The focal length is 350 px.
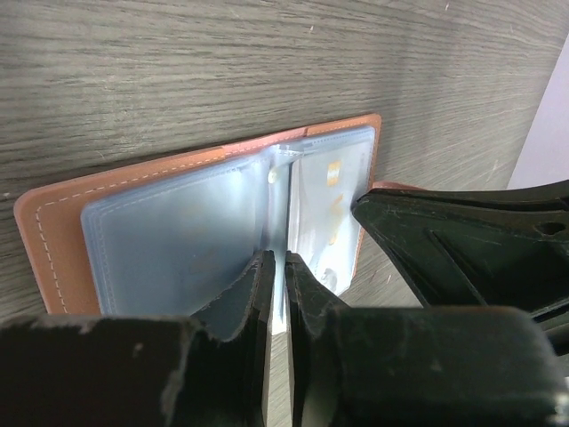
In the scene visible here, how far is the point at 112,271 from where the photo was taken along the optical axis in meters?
0.099

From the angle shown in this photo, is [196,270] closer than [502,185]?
Yes

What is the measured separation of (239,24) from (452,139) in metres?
0.219

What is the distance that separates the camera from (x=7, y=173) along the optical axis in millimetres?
78

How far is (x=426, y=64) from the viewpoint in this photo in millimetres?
197

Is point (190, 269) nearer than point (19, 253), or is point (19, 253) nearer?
point (19, 253)

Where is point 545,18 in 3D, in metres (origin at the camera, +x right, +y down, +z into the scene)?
(0.246, -0.187, 0.328)

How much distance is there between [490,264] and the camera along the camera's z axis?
0.149m

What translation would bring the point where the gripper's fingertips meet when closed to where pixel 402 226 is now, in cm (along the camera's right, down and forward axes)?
(5.9, -1.3, 1.5)

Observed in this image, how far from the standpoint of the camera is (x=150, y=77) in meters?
0.093

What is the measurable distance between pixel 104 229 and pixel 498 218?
0.145 metres

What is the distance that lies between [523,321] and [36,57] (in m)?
0.097

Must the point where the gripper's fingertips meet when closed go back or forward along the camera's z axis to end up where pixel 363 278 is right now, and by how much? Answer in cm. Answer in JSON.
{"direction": "forward", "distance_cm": 9.8}

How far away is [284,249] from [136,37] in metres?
0.097

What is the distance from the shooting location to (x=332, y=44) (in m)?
0.138

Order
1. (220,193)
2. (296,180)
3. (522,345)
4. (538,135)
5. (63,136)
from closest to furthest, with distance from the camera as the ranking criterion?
1. (522,345)
2. (63,136)
3. (220,193)
4. (296,180)
5. (538,135)

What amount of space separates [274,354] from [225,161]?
126mm

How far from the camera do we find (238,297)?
0.092 meters

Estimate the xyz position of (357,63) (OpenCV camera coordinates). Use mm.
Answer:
(32, -67, 153)

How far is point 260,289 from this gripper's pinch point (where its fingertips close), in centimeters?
5.0

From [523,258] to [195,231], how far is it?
0.129 m

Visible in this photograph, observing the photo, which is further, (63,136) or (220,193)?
(220,193)

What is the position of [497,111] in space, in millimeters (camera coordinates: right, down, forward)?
(204, -100, 332)

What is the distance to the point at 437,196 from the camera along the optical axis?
16.5 cm

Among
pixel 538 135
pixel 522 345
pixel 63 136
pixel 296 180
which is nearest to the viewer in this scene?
pixel 522 345

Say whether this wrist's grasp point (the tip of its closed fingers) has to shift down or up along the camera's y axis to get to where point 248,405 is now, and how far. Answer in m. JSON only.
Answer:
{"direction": "down", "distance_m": 0.019}

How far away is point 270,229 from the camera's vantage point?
0.143m
